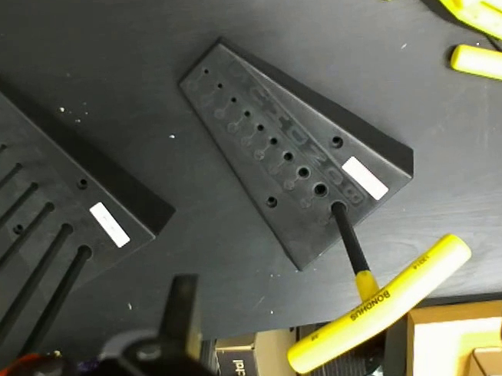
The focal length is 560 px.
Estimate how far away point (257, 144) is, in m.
0.477
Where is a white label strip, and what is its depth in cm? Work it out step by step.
Pixel: (365, 178)
Edges: (346, 161), (383, 195)
Span in pixels = √((383 - 346)² + (195 - 161)²) = 50 px
Real span ≈ 4.4 cm
Depth = focal length × real span / span in pixels = 560 × 4.4 / 50 = 49.3 cm
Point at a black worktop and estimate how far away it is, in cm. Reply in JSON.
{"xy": [133, 23], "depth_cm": 46.1}
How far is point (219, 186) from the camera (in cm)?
52.5
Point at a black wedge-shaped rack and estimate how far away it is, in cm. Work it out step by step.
Pixel: (279, 176)
Edges: (218, 41), (363, 220)
Span in pixels = √((363 - 218)² + (220 - 41)²) = 230 px
Real span ≈ 19.3 cm
Depth = focal length × real span / span in pixels = 560 × 19.3 / 230 = 47.0 cm
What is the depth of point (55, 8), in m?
0.455
